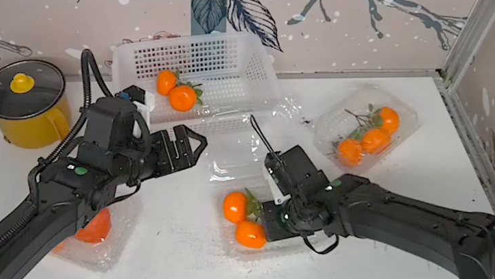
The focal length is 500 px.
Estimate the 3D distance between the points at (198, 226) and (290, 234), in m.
0.207
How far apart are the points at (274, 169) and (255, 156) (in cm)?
32.3
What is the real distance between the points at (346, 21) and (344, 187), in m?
0.603
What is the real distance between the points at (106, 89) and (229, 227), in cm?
37.8
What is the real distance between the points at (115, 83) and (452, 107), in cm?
81.0
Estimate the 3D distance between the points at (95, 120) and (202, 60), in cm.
60.6
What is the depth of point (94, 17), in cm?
114.6
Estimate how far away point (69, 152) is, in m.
0.671
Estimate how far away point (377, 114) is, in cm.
110.0
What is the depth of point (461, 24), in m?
1.166
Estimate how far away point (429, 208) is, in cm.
56.5
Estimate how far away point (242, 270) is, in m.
0.916
